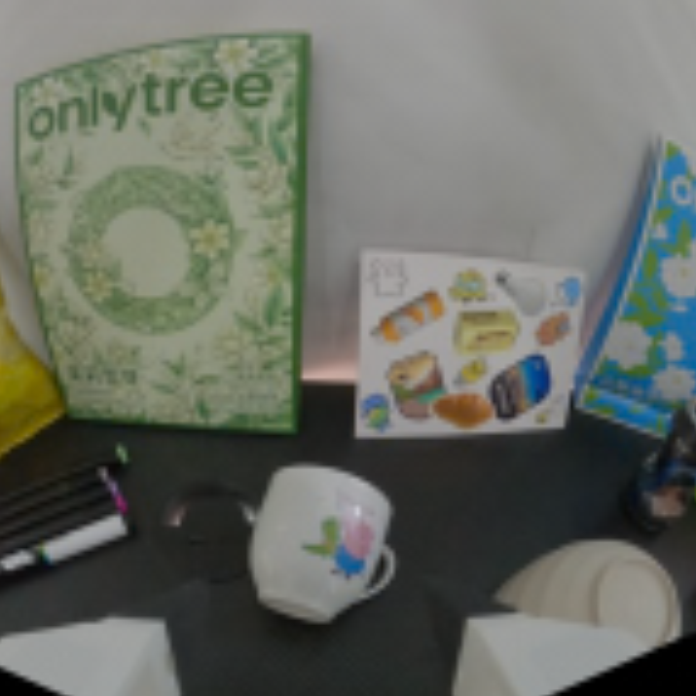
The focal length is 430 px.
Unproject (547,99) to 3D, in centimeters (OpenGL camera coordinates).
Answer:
(14.6, 17.8, -23.8)

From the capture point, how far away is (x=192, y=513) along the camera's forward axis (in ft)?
0.861

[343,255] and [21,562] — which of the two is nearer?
[21,562]

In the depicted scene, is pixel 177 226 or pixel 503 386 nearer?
pixel 177 226

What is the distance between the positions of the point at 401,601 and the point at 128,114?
344 millimetres

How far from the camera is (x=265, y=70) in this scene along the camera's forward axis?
204mm

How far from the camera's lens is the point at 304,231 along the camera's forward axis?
0.262 metres

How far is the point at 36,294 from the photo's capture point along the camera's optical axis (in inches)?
10.17

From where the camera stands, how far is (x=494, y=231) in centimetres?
30.7

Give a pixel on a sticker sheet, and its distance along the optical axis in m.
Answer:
[464, 348], 0.328 m

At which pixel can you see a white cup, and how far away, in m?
(318,542), 0.186 m

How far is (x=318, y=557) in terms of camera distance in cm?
18.2

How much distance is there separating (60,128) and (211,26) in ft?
0.388

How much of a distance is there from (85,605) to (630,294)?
477mm

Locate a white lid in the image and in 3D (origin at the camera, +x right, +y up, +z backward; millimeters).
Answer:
(601, 591), at (133, -119, -160)

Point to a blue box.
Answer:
(693, 294)

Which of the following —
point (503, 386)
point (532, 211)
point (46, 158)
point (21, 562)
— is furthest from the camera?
point (503, 386)

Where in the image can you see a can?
(683, 459)

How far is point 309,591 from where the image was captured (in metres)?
0.177

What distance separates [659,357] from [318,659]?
1.243ft

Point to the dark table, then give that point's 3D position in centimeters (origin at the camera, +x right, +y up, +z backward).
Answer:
(226, 659), at (-6.4, -17.3, -18.2)

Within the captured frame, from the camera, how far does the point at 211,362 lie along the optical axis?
0.965 feet

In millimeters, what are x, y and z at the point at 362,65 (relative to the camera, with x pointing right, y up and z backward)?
(14, 180, -227)
